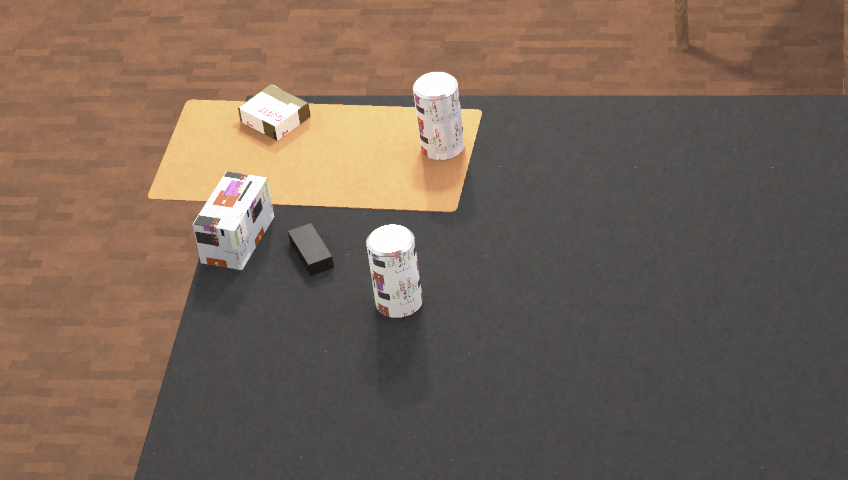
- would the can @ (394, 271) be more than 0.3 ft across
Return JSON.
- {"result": false}
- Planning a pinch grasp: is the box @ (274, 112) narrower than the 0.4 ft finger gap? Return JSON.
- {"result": true}
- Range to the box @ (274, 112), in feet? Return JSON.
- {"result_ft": 12}
